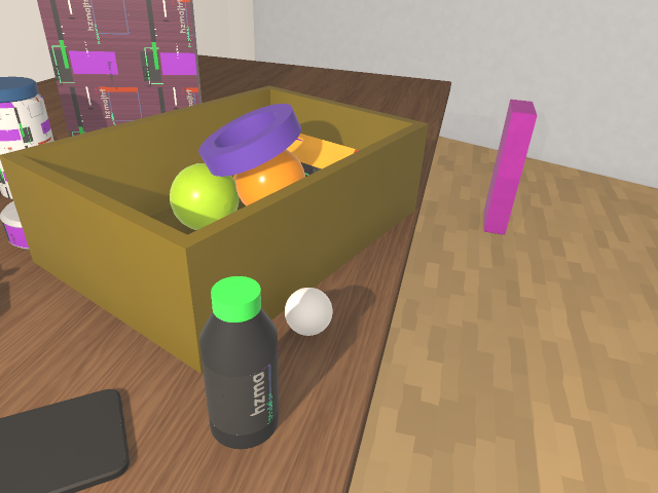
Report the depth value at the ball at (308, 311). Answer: about 0.419 m
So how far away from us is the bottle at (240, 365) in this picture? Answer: about 0.300 m
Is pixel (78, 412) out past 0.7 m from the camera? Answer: nope
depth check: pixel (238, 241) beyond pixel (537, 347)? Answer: nope
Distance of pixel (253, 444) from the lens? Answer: about 0.342 m
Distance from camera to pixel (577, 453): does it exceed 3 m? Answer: nope
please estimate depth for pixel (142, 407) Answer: about 0.369 m
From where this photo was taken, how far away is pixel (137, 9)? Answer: about 0.701 m
